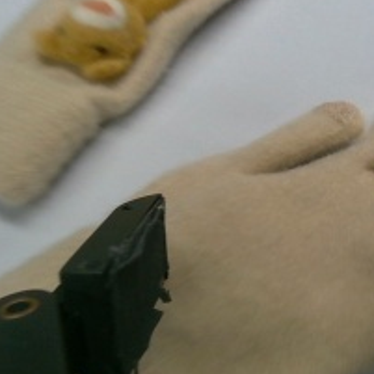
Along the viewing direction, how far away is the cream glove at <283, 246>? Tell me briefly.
Close to 0.131 m.
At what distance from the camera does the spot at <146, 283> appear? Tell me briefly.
Maybe 0.083 m.
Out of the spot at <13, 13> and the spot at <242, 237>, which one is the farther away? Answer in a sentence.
It would be the spot at <13, 13>.
